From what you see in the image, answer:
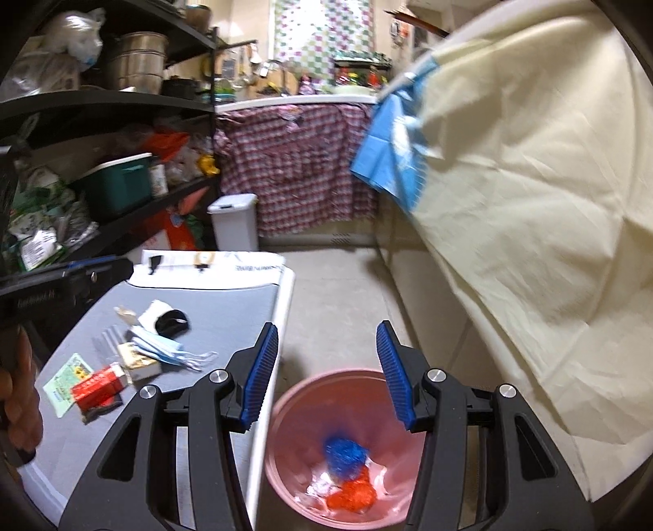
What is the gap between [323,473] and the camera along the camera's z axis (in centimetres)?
40.2

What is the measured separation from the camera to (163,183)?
71.3 centimetres

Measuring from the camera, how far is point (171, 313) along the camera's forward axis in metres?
0.374

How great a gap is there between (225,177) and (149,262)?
0.751 m

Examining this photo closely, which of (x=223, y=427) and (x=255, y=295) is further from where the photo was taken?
(x=255, y=295)

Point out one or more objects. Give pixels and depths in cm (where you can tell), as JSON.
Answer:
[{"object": "grey-topped washer", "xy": [212, 323], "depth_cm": 40.3}, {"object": "green paper", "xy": [65, 382]}, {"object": "pink bin", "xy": [286, 417], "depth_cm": 31.2}, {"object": "cream cloth", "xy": [531, 204], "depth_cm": 18.4}, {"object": "red box", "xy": [98, 386]}, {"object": "blue scrubber", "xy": [345, 451], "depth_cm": 39.0}]

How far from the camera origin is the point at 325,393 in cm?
36.1

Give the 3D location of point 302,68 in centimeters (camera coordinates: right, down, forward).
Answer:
(-17.2, -140.5, 135.4)

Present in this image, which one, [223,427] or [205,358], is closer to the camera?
[223,427]

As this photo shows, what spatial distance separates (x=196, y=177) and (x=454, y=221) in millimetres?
1167

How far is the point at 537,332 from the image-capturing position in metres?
0.161

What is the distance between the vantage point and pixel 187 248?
968 mm

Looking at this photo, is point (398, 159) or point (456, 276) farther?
point (398, 159)

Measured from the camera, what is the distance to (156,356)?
0.285m

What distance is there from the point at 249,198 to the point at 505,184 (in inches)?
42.94

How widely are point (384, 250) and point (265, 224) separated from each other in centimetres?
61.6

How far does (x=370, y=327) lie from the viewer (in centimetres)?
84.9

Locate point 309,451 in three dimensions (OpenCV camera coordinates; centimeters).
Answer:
(-3.2, 35.3, 38.7)
